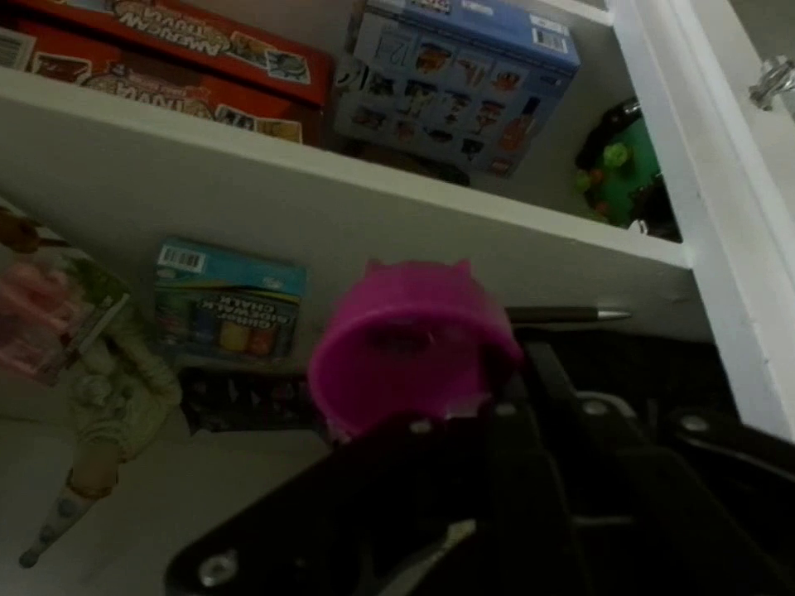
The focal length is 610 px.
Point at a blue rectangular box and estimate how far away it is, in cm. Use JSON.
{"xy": [458, 88], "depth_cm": 55.8}
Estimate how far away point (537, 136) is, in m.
0.655
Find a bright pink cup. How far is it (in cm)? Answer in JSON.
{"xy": [417, 346], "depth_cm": 18.6}
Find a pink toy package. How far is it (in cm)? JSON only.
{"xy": [2, 295], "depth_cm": 36.5}
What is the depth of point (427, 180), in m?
0.365
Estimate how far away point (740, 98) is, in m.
0.464
